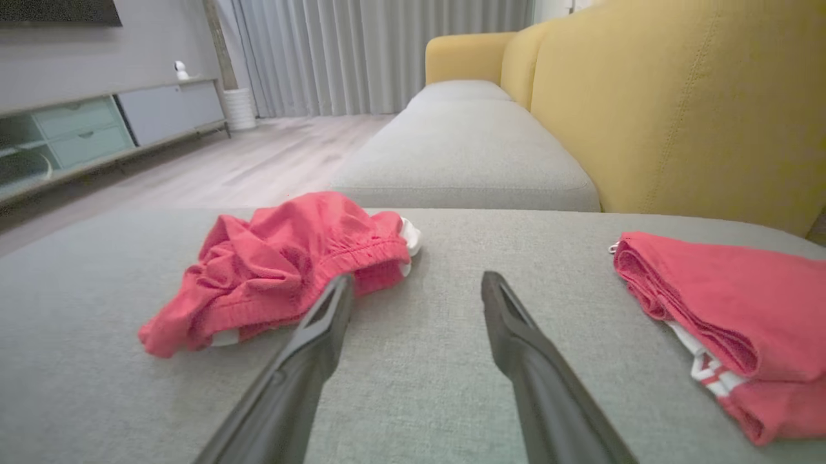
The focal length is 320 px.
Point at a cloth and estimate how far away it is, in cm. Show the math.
Position in the image: (271, 258)
Edges: (178, 291), (400, 236)
Apparent size = sqrt((400 - 178)^2 + (291 - 236)^2) = 229 px
Actual size: about 15.8 cm
Distance from the camera = focal length * actual size / apparent size = 320 * 15.8 / 229 = 22.1 cm
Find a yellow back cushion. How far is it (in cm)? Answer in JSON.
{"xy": [678, 102], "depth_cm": 44.9}
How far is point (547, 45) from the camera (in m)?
1.183
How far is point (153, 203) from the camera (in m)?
1.571
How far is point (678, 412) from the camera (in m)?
0.169
